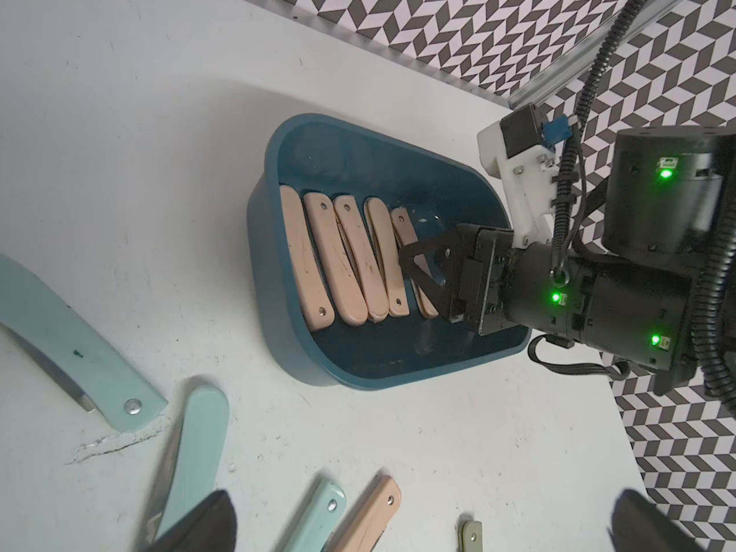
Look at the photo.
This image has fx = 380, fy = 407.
Prompt: Is the gripper more to the left than the blue storage box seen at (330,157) is? Write 1 for yes and 0 for no.
Response: 0

Prompt: how far do I still have to push forward to be even with the blue storage box
Give it in cm. Roughly is fine. Tell me briefly.
Response: 23 centimetres forward.

